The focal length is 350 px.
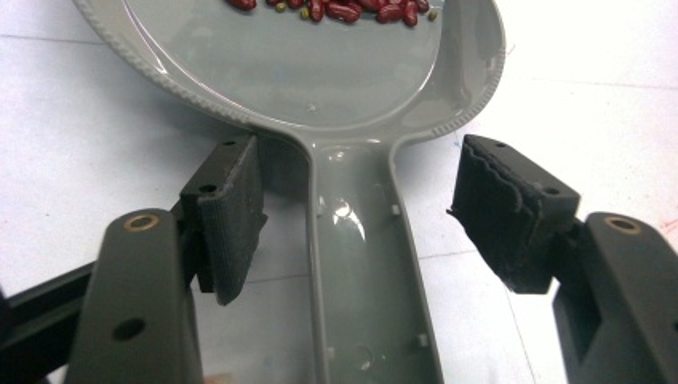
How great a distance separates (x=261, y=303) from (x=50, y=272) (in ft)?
0.197

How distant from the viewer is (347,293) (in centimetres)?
8.1

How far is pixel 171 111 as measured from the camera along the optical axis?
0.127 meters

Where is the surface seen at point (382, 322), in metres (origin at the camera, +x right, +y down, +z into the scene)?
(0.010, 0.029, 0.078)

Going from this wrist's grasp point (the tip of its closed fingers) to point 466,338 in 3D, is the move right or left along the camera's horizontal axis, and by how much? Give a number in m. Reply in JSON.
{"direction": "right", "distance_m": 0.042}

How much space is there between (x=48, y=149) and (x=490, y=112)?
18.5 centimetres

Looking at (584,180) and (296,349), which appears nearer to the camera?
(296,349)

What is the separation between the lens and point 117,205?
0.359 ft

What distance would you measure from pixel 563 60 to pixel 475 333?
0.183 metres

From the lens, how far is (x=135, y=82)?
0.416 feet

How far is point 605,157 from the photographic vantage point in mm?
191

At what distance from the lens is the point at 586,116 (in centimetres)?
20.0

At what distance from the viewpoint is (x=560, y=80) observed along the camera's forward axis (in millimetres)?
206

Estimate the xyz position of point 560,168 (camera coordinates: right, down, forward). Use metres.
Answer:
(0.114, -0.012, 0.177)

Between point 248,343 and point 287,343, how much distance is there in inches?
0.47

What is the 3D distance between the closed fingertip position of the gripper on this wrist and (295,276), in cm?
4.1

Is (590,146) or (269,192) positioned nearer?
(269,192)

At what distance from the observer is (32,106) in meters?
0.113

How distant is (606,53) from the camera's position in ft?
0.763

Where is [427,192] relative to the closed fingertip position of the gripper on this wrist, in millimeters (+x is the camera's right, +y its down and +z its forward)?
(33, 5, 40)

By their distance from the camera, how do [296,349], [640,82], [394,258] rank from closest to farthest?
1. [394,258]
2. [296,349]
3. [640,82]

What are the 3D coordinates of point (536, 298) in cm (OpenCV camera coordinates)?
(8.3, 4.4, 14.4)

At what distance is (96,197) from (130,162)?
15 mm

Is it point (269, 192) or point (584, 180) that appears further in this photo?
point (584, 180)

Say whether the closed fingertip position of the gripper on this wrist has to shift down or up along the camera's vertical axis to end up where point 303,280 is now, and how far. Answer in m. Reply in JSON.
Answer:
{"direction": "down", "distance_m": 0.035}

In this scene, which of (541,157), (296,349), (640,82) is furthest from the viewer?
(640,82)

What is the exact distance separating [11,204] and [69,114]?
33 millimetres
